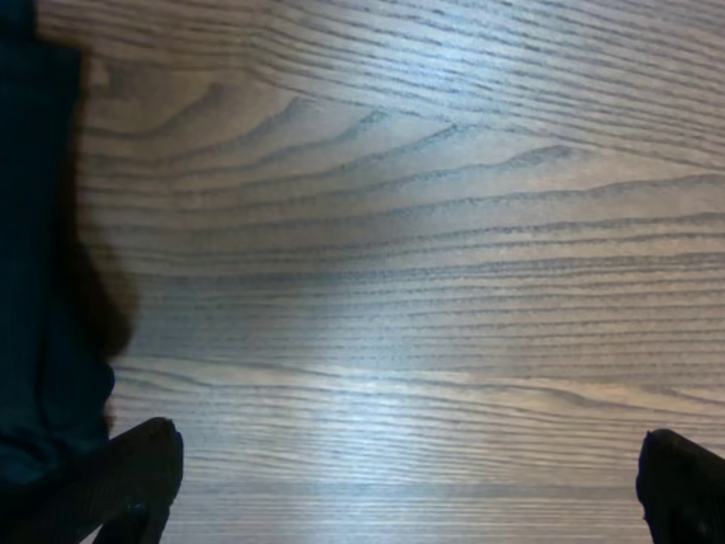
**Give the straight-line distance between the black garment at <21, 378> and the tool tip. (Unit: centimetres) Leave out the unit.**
16.3

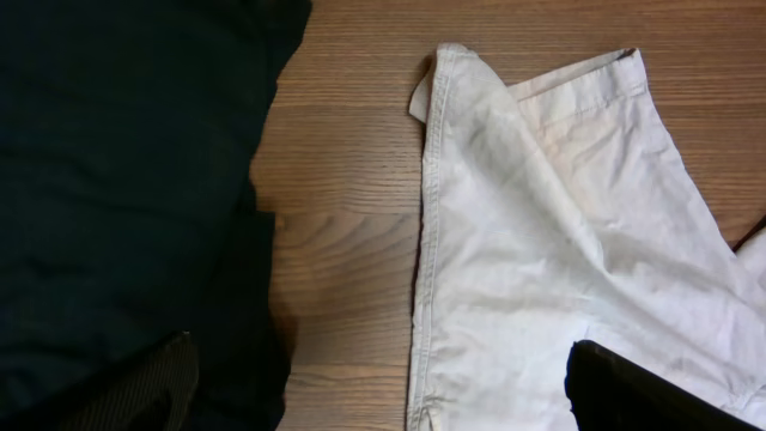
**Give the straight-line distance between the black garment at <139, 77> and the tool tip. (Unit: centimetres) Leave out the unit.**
29.5

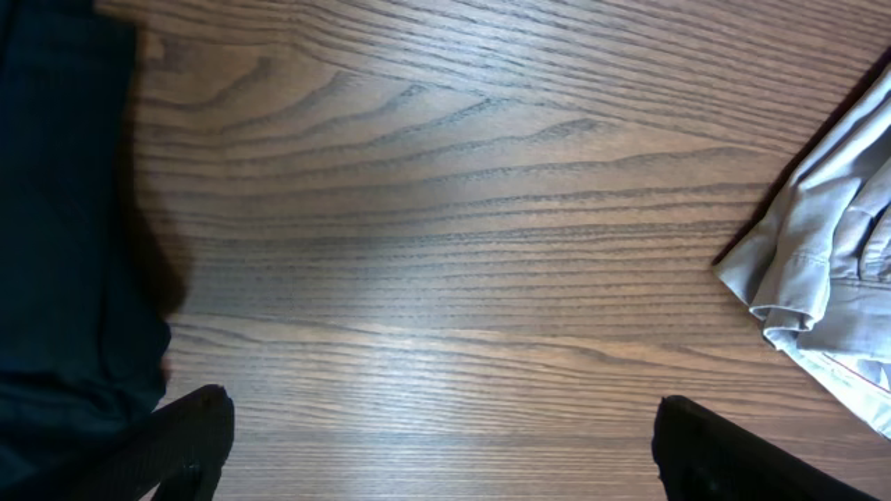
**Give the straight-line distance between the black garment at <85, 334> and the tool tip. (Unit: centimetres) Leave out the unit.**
16.1

